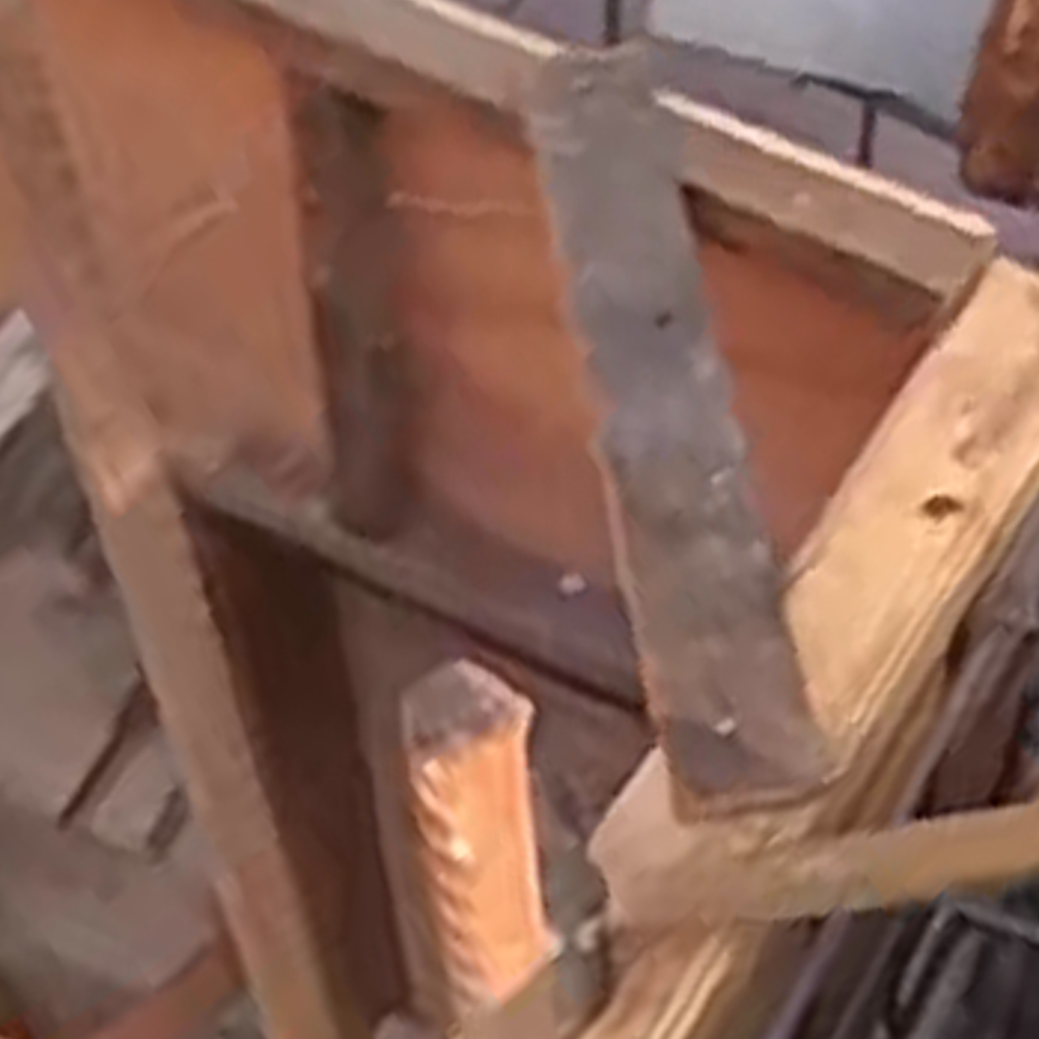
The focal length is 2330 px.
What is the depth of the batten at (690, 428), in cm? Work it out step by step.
Edge pixels: (573, 51), (759, 806)
True span ~ 31.7 cm
Span in pixels = sqrt((759 - 573)**2 + (806 - 51)**2) = 778 px
Depth = focal length * true span / span in pixels = 2330 * 31.7 / 778 = 94.9 cm
